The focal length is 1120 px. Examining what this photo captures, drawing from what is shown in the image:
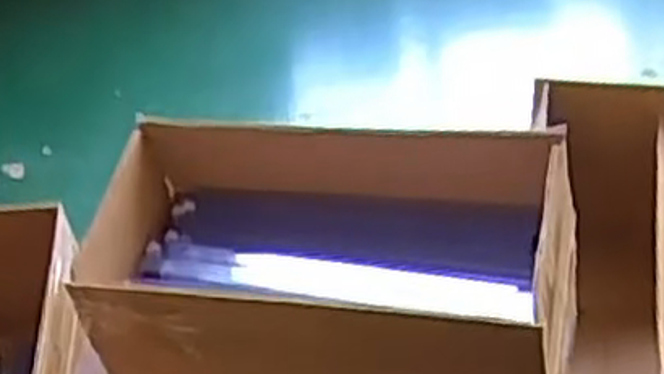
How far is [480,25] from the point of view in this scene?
2463 millimetres

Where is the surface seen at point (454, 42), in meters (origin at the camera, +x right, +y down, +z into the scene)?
(0.263, -0.310, 2.426)

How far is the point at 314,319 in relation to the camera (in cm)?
104.4

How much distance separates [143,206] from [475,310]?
387 millimetres

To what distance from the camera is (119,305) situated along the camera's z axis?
110.6 cm

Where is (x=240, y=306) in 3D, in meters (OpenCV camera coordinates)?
(-0.087, 0.114, 1.061)

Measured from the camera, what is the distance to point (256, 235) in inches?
50.59

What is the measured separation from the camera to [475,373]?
106.5cm

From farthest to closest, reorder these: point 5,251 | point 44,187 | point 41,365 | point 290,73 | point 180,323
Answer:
point 290,73, point 44,187, point 5,251, point 41,365, point 180,323

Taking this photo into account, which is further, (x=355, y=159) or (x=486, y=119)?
(x=486, y=119)

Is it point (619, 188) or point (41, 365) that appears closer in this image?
point (41, 365)

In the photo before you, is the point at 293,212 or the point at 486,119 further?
the point at 486,119

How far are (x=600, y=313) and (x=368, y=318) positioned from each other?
2.401 ft

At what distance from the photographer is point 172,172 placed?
1.287 metres

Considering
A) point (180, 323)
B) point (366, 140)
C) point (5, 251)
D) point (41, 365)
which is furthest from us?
point (5, 251)

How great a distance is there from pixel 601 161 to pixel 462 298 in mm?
572

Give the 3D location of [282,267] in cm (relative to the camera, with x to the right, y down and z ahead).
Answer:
(-5.5, 9.1, 124.9)

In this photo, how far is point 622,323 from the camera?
1.680m

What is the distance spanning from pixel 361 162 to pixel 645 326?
663mm

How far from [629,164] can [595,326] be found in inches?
9.65

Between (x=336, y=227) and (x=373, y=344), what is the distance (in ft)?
0.852

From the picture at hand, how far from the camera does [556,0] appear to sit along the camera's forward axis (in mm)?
2570

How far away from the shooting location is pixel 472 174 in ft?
3.998
